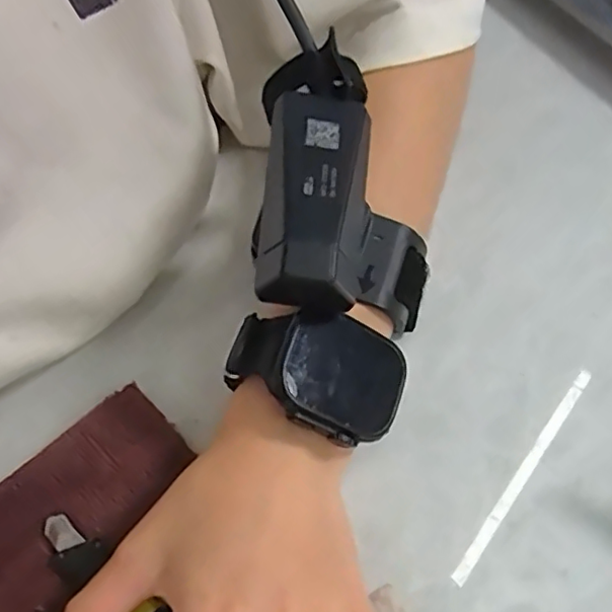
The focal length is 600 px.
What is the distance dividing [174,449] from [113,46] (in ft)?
0.488

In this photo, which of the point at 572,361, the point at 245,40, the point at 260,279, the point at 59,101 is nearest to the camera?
the point at 260,279

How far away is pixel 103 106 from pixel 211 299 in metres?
0.092

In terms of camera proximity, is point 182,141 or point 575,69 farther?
point 575,69

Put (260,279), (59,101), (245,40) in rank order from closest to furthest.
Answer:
1. (260,279)
2. (59,101)
3. (245,40)

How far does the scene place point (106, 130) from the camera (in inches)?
9.55

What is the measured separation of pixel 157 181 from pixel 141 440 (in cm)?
10.5

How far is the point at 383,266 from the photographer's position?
236 mm

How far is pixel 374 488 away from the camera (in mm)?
246

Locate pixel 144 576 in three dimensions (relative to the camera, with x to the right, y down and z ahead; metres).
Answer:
(-0.056, 0.095, 0.209)

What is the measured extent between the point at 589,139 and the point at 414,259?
13.3cm

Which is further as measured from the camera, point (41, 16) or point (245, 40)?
point (245, 40)

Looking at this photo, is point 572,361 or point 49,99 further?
point 572,361

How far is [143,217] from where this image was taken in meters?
0.265

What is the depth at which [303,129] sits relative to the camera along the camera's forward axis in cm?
21.0

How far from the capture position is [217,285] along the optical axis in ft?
0.979

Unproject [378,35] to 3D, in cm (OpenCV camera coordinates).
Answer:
(3.1, -10.6, 25.6)

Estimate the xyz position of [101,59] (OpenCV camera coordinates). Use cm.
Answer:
(-6.6, -8.1, 23.0)

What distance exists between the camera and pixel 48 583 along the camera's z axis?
9.53 inches

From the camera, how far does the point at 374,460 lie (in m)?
0.252

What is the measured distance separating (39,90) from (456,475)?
0.677 feet

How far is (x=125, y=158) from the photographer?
250 millimetres

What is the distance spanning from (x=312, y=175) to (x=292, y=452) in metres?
0.096
